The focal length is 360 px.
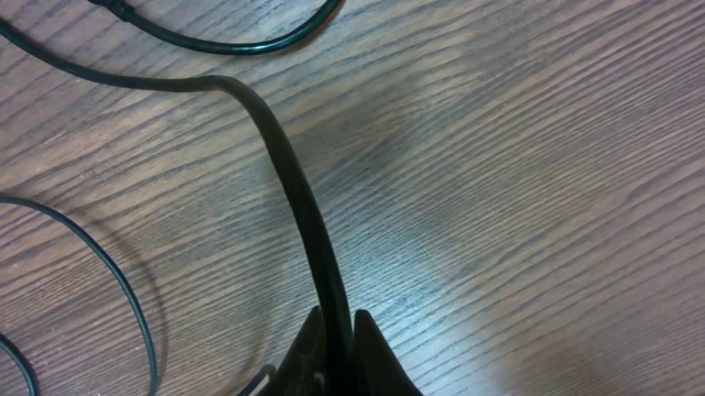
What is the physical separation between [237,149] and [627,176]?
0.696ft

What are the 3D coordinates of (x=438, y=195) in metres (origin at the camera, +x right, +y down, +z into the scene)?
(0.048, -0.001, 0.193)

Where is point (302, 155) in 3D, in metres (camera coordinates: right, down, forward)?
(-0.024, -0.021, 0.181)

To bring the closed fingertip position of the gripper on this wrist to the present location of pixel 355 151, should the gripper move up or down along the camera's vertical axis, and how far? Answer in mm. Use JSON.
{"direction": "up", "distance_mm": 58}

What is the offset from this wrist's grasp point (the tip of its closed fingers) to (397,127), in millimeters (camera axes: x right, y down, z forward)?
(24, -70, 85)

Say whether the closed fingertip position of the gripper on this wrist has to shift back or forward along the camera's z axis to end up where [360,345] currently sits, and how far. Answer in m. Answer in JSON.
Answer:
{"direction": "back", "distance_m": 0.024}

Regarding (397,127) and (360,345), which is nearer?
(360,345)

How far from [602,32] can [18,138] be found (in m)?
0.286

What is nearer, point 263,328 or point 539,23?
point 539,23

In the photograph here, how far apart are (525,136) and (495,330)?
0.121 metres

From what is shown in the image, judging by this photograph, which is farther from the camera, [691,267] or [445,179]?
[691,267]

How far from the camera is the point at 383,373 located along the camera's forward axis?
6.1 cm

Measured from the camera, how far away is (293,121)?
0.176 meters

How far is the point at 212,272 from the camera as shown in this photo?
19.6 centimetres

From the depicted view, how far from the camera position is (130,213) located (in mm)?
183

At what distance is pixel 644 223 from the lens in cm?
20.8

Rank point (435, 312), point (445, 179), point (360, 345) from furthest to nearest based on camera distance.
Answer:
point (435, 312)
point (445, 179)
point (360, 345)

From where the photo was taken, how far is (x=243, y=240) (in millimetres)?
192

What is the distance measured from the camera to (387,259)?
0.202m

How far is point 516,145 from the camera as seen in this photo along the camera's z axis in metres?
0.188

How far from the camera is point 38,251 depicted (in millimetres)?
185

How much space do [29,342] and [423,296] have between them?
0.227m

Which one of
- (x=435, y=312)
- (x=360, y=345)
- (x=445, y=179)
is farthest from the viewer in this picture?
(x=435, y=312)

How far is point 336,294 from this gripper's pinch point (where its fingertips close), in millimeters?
19

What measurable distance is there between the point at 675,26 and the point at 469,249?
0.490 feet

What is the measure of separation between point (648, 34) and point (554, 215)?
0.100 metres

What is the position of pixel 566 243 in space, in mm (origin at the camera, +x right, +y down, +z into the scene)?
(127, 27, 208)
